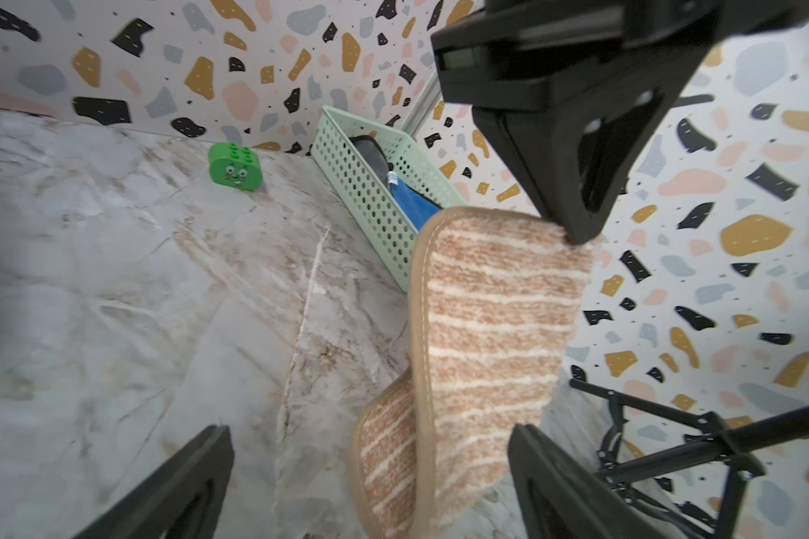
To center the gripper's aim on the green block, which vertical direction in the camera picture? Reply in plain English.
In the wrist camera image, pointing straight at the green block requires the gripper to move up.
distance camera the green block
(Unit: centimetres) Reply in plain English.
The green block has a depth from the camera of 37.4 cm.
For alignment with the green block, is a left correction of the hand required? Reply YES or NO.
YES
